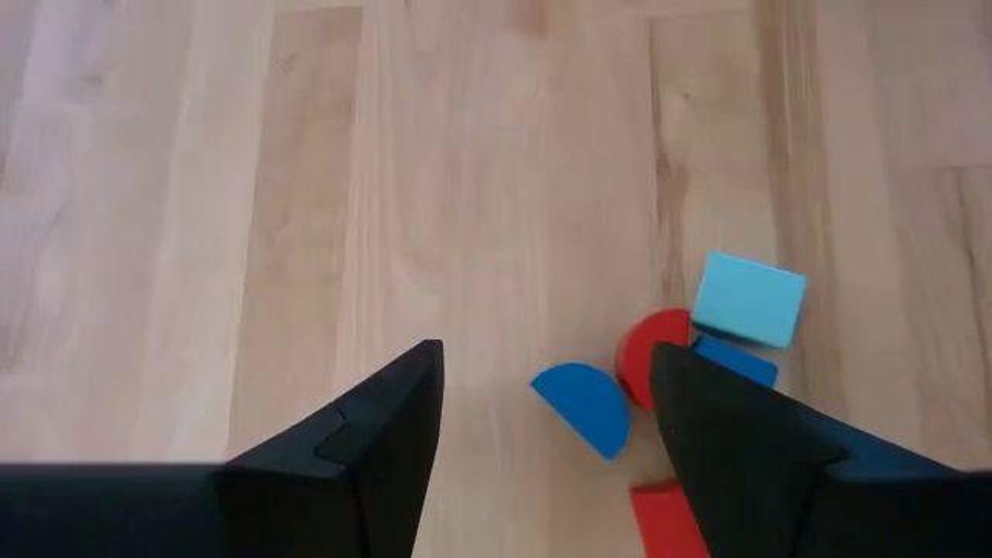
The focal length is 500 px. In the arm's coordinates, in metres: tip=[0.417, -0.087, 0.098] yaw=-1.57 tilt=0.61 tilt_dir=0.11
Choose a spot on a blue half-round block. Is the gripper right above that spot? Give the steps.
Blue half-round block: pixel (583, 406)
Where the gripper would land: (544, 388)
Error right in the image ≈ 0.014 m
Error up in the image ≈ -0.007 m
Image right, in the arm's axes = (cos(yaw), sin(yaw)) = (cos(-1.57), sin(-1.57)) = (0.001, -1.000)
Image up, in the arm's axes = (-sin(yaw), cos(yaw)) = (1.000, 0.001)
Move = error right · image right + error up · image up = 0.014 · (0.001, -1.000) + (-0.007) · (1.000, 0.001) = (-0.007, -0.014) m
New position = tip + move = (0.417, -0.087) + (-0.007, -0.014) = (0.410, -0.101) m
Distance to move = √((-0.007)² + (-0.014)²) = 0.016 m
Lined up (within 0.02 m)? 0.016 < 0.02, so yes
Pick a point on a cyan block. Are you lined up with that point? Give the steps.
Cyan block: pixel (747, 299)
Where the gripper would land: (544, 388)
Error right in the image ≈ 0.077 m
Error up in the image ≈ 0.032 m
Image right, in the arm's axes = (cos(yaw), sin(yaw)) = (cos(-1.57), sin(-1.57)) = (0.001, -1.000)
Image up, in the arm's axes = (-sin(yaw), cos(yaw)) = (1.000, 0.001)
Move = error right · image right + error up · image up = 0.077 · (0.001, -1.000) + 0.032 · (1.000, 0.001) = (0.032, -0.077) m
New position = tip + move = (0.417, -0.087) + (0.032, -0.077) = (0.449, -0.164) m
Distance to move = √(0.032² + (-0.077)²) = 0.083 m
Lined up (within 0.02 m)? 0.083 ≥ 0.02, so no
